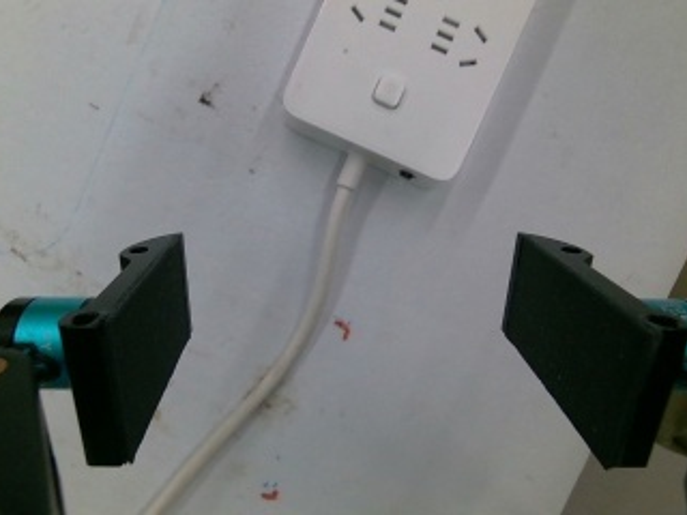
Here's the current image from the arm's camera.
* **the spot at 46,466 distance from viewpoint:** 5 cm
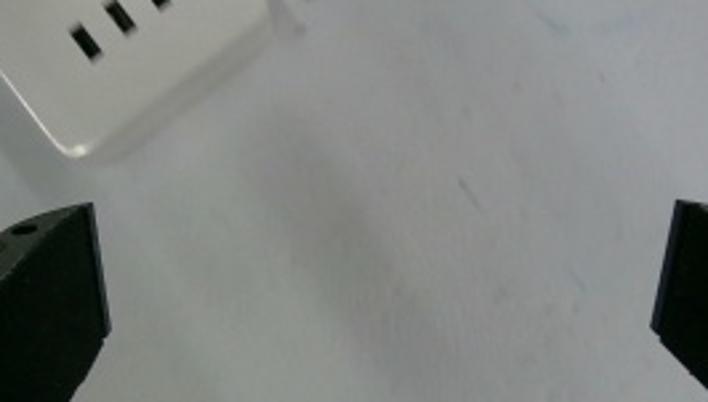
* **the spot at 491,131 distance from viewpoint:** 23 cm
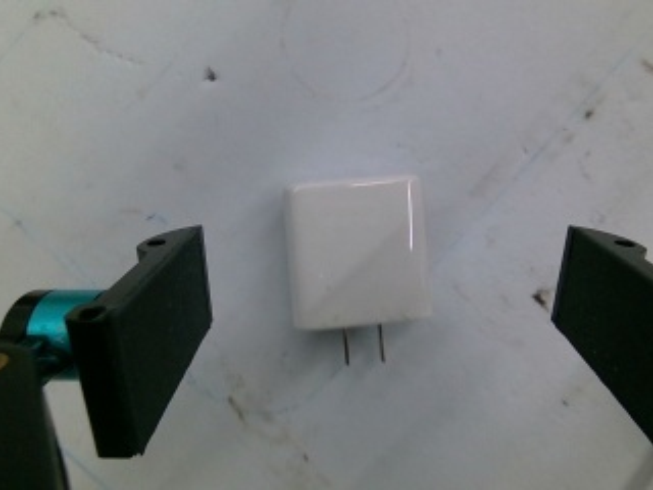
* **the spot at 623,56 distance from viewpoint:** 17 cm
